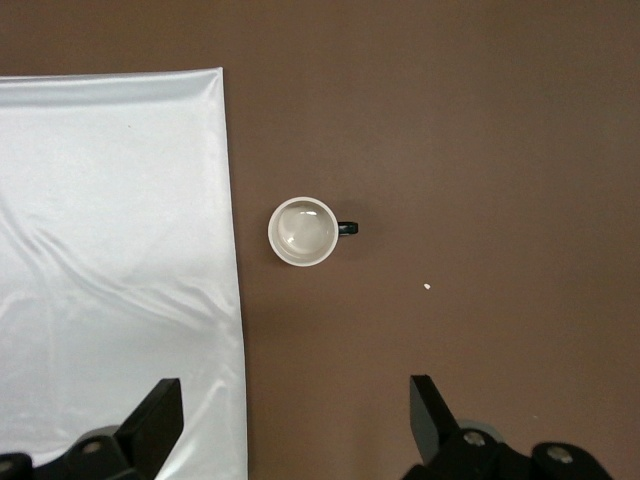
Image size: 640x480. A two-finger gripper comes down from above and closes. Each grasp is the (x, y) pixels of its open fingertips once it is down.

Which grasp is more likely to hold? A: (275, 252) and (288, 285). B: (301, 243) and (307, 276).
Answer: B

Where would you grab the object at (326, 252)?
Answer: [[322, 238], [341, 245]]

